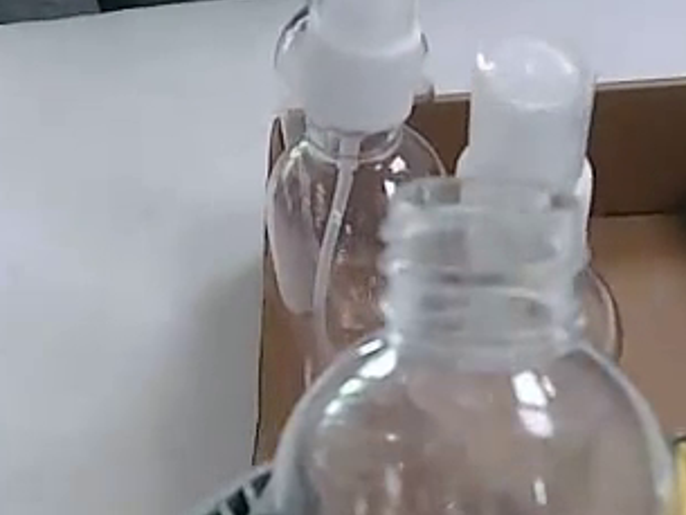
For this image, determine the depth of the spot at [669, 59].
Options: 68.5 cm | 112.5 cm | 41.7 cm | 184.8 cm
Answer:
41.7 cm
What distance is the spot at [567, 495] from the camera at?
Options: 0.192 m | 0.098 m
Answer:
0.098 m
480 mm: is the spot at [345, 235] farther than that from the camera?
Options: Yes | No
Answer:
No
